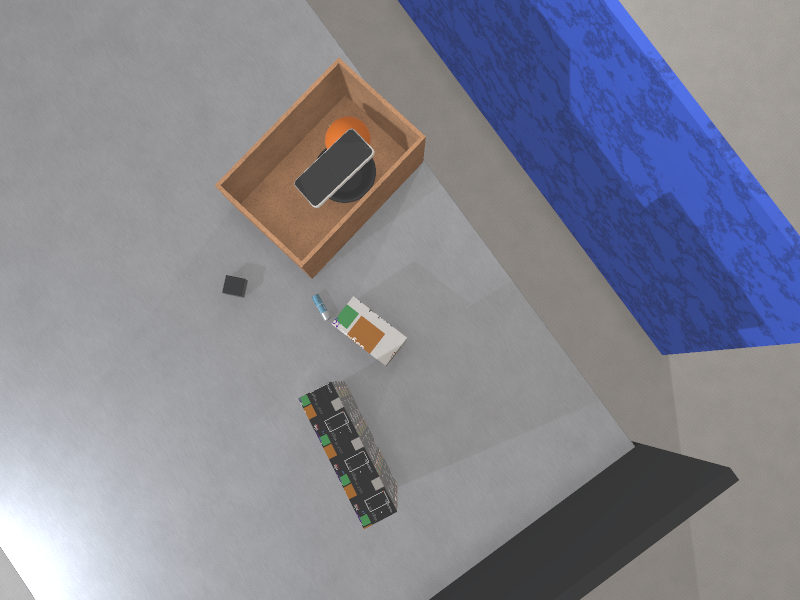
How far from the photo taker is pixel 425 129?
2.43 m

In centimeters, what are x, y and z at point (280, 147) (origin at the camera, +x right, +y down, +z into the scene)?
(-21.3, -27.2, 154.4)

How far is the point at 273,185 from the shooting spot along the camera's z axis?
160.7cm

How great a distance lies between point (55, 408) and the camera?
1573 millimetres

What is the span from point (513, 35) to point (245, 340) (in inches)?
34.00

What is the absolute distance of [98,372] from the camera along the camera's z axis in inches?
62.14

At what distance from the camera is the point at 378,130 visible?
5.303 feet

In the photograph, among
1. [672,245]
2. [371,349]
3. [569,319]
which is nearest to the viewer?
[371,349]

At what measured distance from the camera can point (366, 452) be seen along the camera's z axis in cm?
125.2

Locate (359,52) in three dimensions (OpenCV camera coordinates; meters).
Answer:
(-0.114, -0.699, 2.449)

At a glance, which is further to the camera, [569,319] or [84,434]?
[569,319]

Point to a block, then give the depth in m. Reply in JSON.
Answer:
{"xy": [235, 286], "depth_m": 1.563}

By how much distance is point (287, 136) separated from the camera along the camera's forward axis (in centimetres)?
152.9

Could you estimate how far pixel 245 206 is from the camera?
1.60 meters

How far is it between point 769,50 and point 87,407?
204.4 cm

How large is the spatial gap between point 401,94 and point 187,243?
1.04 meters

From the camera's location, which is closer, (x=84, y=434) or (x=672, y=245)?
(x=84, y=434)

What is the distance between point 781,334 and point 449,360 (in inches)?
24.32
